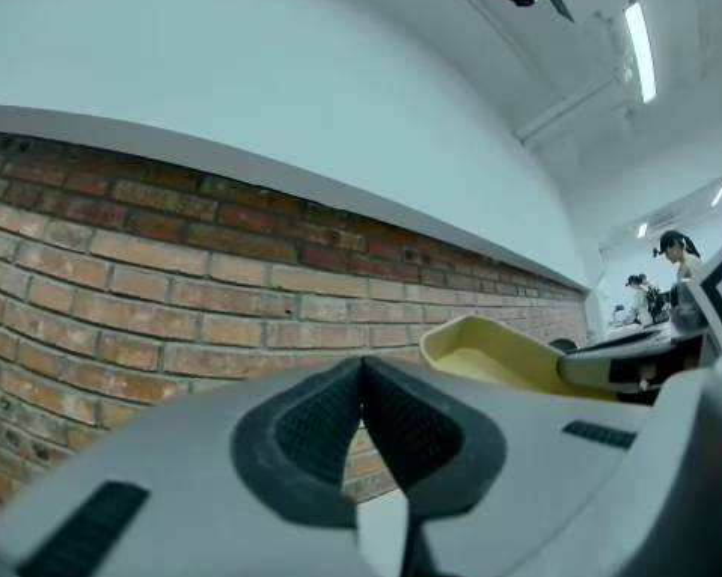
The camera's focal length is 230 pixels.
Assess if the spot at pixel [407, 439] is at a larger distance from the camera than the container at pixel [496, 351]. (yes/no)
Answer: No
Is the spot at pixel [546, 116] at less than 100 cm from the camera? (yes/no)
Answer: No
From the camera's point of view, is the spot at pixel [454, 270] more than 200 cm away? (yes/no)
Answer: No
If I'm looking through this camera, how far away is the spot at pixel [359, 155]? I need it in centimeters.
Answer: Around 43.4 cm.
does the spot at pixel [210, 193] sit closer to the lens than the spot at pixel [382, 276] does
(yes/no)
Answer: Yes
What's the z-distance of the spot at pixel [564, 282] from the camera? I need it in centimeters.
Answer: Approximately 147.2 cm.
How far apart are the container at pixel [496, 351] and the spot at pixel [454, 270] in real space, point to point? I need it in centimeters.
Answer: Around 58.1 cm.
